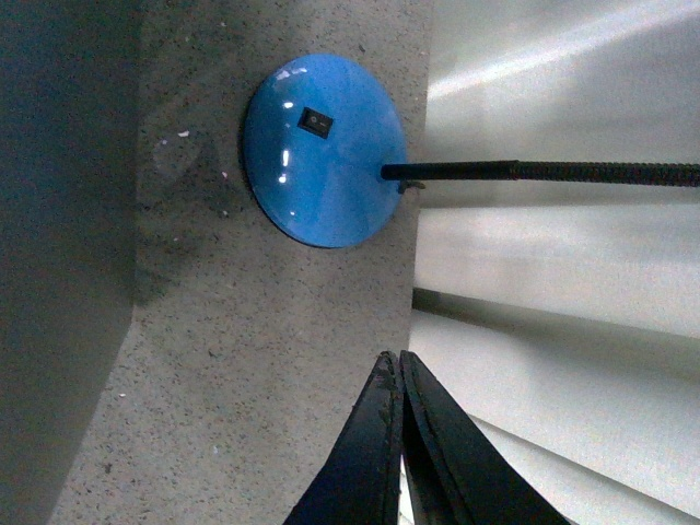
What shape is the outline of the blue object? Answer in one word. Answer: Round
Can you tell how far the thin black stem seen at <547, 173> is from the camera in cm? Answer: 22.4 centimeters
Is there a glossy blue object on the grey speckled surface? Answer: Yes, a glossy blue object is on the grey speckled surface.
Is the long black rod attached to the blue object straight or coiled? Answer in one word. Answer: Straight
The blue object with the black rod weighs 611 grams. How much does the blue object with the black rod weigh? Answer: 611 grams
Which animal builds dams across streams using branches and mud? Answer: Beavers build dams across streams using branches and mud.
